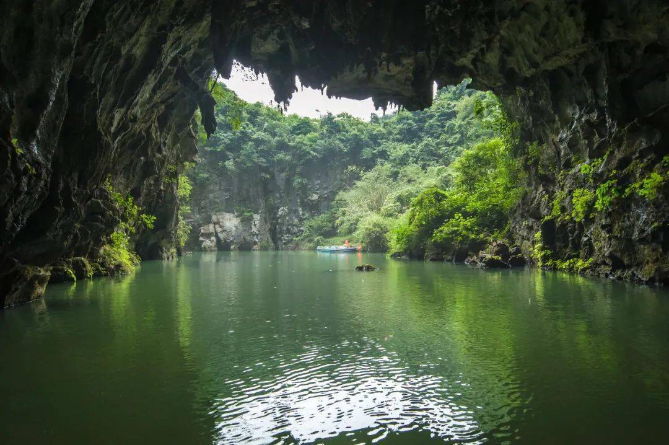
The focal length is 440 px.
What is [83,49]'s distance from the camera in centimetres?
916

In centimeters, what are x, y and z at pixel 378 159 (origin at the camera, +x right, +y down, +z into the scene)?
(559, -804, 5628)

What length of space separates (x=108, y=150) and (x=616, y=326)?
1334cm

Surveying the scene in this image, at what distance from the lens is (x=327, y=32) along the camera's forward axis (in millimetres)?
13773

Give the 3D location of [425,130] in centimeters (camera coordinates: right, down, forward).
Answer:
(1182, -1190, 5691)

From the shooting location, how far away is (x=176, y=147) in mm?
24906

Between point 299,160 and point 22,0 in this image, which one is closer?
point 22,0

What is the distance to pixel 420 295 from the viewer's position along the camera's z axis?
11.8m

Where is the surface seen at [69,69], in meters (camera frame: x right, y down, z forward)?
(-5.02, -2.91, 8.34)

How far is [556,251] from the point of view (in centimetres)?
1880

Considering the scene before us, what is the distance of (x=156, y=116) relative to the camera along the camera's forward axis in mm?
17531

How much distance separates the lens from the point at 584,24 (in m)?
12.5

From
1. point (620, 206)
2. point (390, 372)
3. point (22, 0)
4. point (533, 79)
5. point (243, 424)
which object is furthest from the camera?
point (533, 79)

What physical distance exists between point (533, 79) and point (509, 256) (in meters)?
8.96

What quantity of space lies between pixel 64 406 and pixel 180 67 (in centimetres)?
1308

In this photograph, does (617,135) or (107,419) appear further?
(617,135)

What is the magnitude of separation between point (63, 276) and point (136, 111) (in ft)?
20.4

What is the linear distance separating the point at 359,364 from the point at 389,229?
3440 centimetres

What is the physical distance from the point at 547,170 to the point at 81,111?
18.4 m

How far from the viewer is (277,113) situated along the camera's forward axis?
57.2 m

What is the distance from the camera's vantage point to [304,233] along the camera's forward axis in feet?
185

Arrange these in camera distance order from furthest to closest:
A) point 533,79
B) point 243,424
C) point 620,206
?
point 533,79 → point 620,206 → point 243,424

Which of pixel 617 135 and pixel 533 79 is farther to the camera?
pixel 533 79
